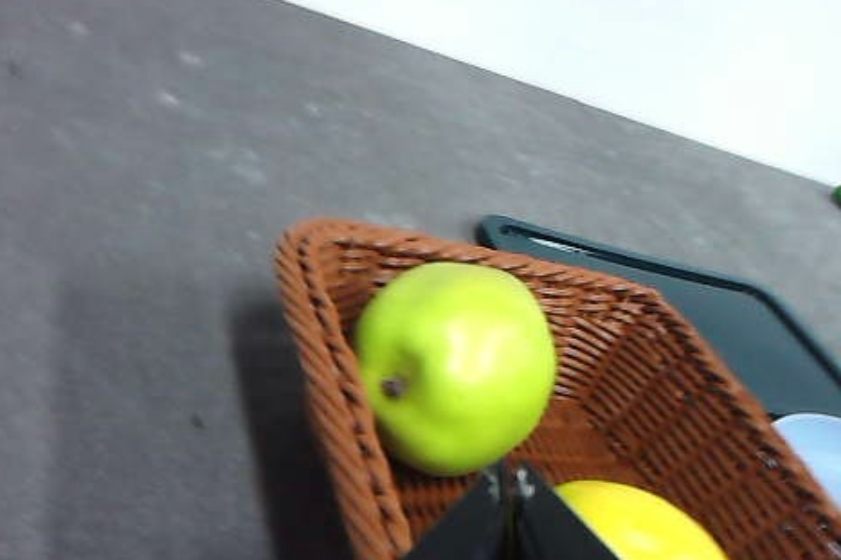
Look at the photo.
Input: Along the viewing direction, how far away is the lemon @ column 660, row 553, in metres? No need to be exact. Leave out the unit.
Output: 0.23
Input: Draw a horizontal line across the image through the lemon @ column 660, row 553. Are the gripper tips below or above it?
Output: Above.
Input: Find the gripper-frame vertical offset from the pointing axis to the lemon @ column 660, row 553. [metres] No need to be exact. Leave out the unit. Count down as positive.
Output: 0.07
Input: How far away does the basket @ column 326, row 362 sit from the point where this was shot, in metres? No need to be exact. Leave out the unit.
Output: 0.24
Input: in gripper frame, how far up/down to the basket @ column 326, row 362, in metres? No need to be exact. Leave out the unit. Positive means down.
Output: 0.02
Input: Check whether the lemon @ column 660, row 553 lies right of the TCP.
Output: Yes.
